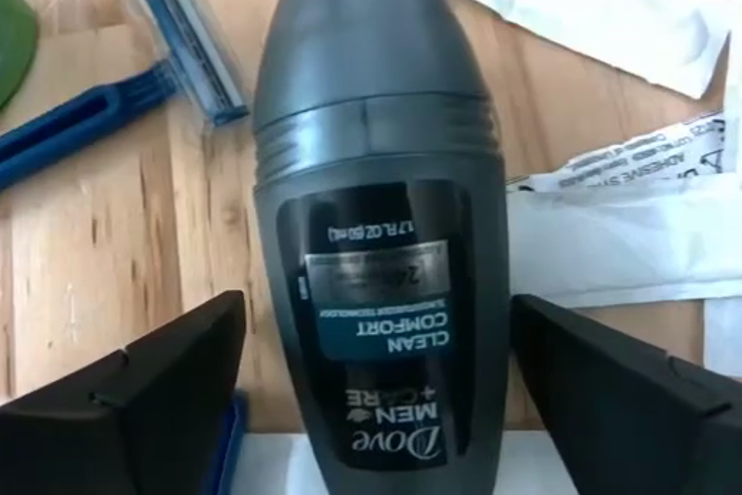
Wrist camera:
Is the strip of image to the left of the blue razor at (35, 144) narrower than the strip to its right?
Yes
Does nudging the blue razor at (35, 144) on its left side, as the camera sees it, move it closer or farther, relative to the dark grey Dove deodorant at (379, 251)?
Closer
If this were one lens of a stereo pair, which would show the smaller disparity between left and right images: the dark grey Dove deodorant at (379, 251) or the blue razor at (35, 144)?
The blue razor
If a horizontal line swept down the image from its top edge, which would it touch first, the blue razor at (35, 144) or the dark grey Dove deodorant at (379, 251)?
The blue razor
Which of the blue razor at (35, 144) or the dark grey Dove deodorant at (379, 251) leaves more empty space between itself and the bottom of the image?
The blue razor
